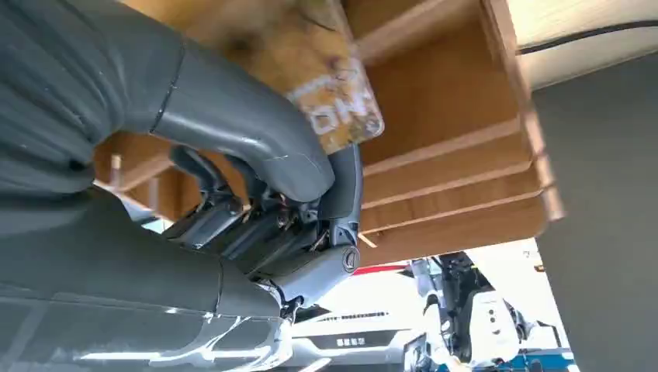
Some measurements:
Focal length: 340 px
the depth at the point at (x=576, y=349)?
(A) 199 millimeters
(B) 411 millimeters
(A) 199 millimeters

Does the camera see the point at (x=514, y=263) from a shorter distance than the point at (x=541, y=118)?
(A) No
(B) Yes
(A) No

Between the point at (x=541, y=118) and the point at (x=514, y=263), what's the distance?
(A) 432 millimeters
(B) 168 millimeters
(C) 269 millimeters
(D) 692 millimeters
(D) 692 millimeters

